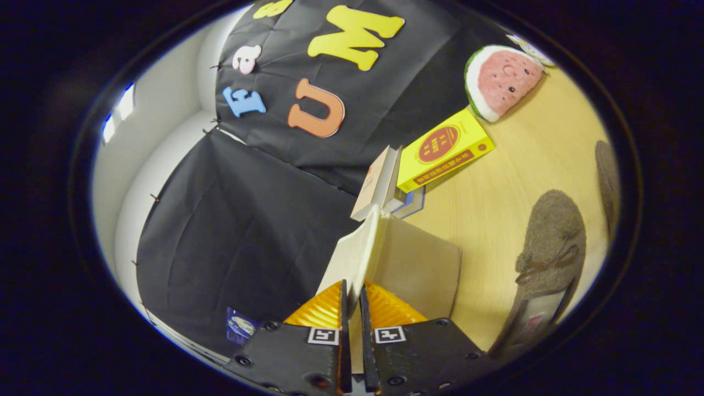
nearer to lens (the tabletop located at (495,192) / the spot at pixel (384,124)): the tabletop located at (495,192)
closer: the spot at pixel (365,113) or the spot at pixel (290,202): the spot at pixel (365,113)
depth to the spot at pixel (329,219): 106 cm
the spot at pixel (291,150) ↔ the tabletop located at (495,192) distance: 111 cm
